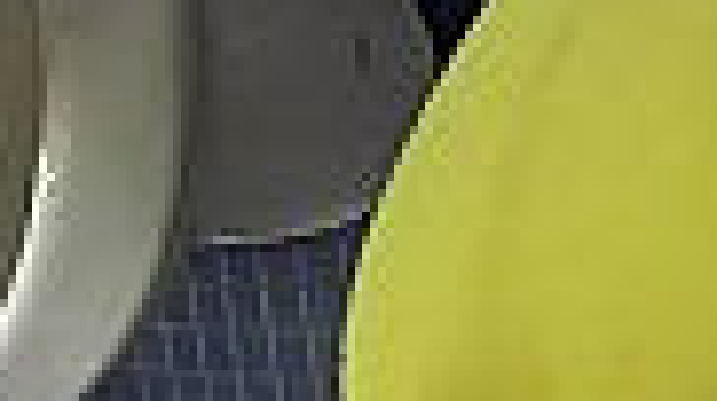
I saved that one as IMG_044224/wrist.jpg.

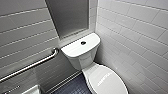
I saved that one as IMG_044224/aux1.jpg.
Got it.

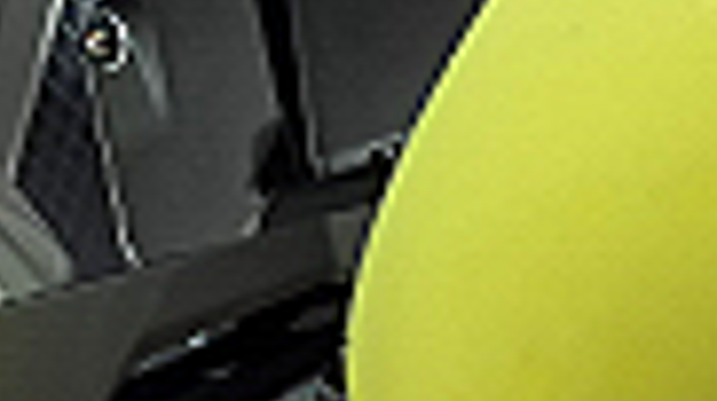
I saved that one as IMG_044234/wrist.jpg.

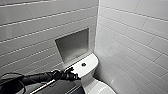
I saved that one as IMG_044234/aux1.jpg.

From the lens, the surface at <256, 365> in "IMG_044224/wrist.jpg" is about 30.4 in away.
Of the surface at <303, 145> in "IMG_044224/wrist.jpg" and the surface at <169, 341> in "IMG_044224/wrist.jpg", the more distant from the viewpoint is the surface at <169, 341> in "IMG_044224/wrist.jpg".
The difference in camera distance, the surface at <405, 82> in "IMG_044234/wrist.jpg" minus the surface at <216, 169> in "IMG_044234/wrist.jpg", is -3.3 in.
